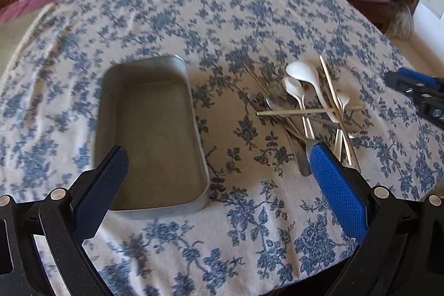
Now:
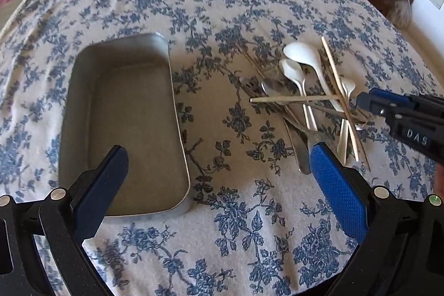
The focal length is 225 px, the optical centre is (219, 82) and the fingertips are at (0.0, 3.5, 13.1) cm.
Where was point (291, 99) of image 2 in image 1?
[292, 112]
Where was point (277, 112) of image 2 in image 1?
[280, 124]
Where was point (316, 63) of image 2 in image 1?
[314, 79]
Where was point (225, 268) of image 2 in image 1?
[236, 256]
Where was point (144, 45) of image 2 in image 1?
[164, 65]
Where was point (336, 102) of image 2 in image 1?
[332, 114]
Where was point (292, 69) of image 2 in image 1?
[293, 86]
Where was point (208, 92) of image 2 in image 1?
[220, 106]
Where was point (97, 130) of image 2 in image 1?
[122, 139]
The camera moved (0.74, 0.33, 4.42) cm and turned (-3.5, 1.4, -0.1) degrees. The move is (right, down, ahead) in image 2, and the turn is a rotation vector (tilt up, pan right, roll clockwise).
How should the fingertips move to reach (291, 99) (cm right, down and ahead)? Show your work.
In image 1: (292, 112)
Lens distortion: small
With the camera's turn undone = (292, 112) rotated by (3.5, -1.4, 0.1) degrees = (285, 98)
Disparity in x = 285 − 291 = -6 px, too small to triangulate
Depth by eye ≈ 26.0 cm
Right of the camera ≈ 8.6 cm
Down from the camera ≈ 2.0 cm
Offset = (right, down, depth) − fingertips = (8.6, 2.0, 26.0) − (0.0, 3.5, 13.1) = (8.6, -1.5, 12.9) cm
Is that point where the fingertips would close? no
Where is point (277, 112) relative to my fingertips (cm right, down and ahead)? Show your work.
In image 1: (280, 124)
Lens distortion: small
With the camera's turn undone = (280, 124) rotated by (3.5, -1.4, 0.1) degrees = (274, 110)
Disparity in x = 274 − 277 = -3 px, too small to triangulate
Depth by eye ≈ 26.5 cm
Right of the camera ≈ 7.0 cm
Down from the camera ≈ 3.6 cm
Offset = (right, down, depth) − fingertips = (7.0, 3.6, 26.5) − (0.0, 3.5, 13.1) = (7.0, 0.1, 13.4) cm
Is that point where the fingertips would close? no
